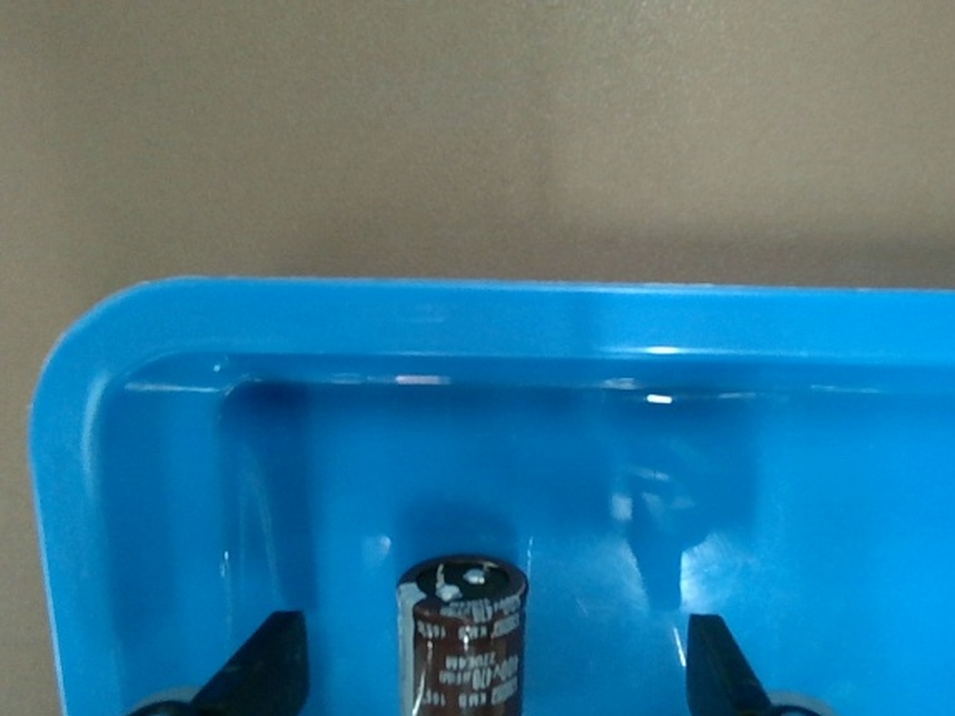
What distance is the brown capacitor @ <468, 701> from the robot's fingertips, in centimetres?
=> roughly 2.4 centimetres
